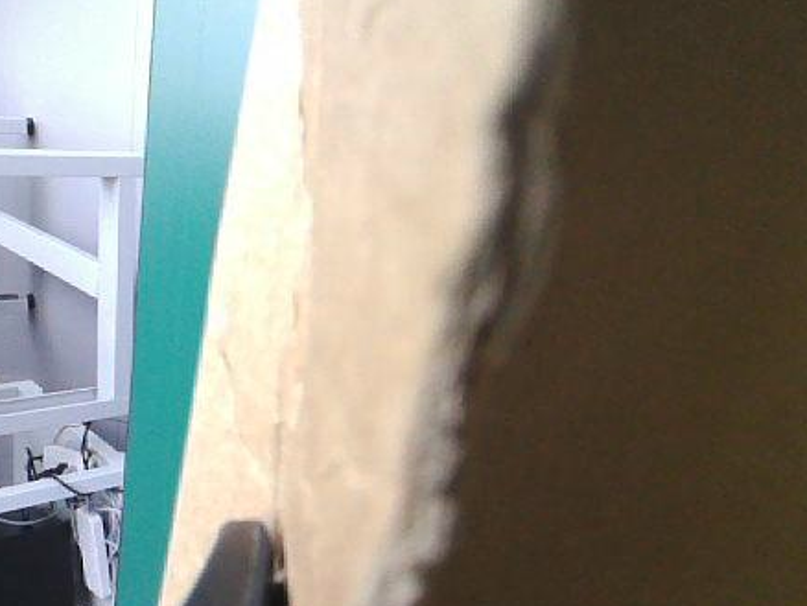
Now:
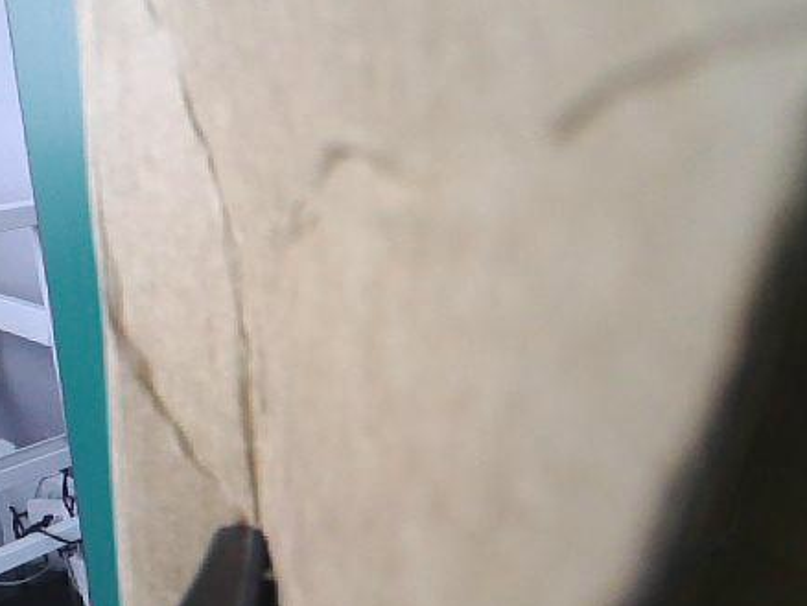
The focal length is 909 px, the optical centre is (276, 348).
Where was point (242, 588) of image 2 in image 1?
on the gripper
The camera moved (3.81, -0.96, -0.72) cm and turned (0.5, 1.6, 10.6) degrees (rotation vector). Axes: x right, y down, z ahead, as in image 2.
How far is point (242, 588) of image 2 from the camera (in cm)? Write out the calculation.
In image 1: it moves with the camera, so can't triangulate
Estimated depth ~ 9.6 cm
